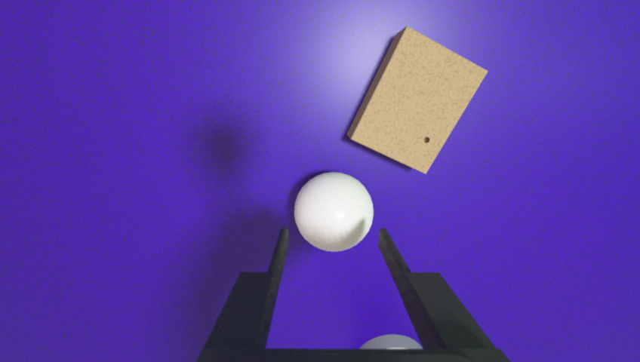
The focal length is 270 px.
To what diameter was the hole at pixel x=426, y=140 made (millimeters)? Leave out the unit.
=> 5
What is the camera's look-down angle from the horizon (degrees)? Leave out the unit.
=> 72
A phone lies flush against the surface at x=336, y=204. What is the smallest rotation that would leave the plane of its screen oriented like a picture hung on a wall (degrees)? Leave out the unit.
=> 54
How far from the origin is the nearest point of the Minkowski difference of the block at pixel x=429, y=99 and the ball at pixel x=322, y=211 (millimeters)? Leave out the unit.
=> 27
